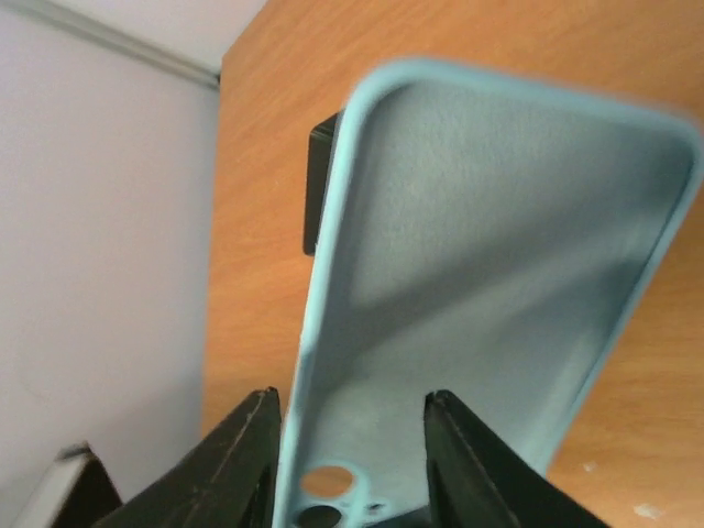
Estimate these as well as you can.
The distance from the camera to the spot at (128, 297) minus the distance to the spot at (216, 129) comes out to -6 in.
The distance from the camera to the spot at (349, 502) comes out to 5 in.
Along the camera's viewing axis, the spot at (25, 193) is 23 in out.
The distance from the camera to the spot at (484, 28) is 13 in.
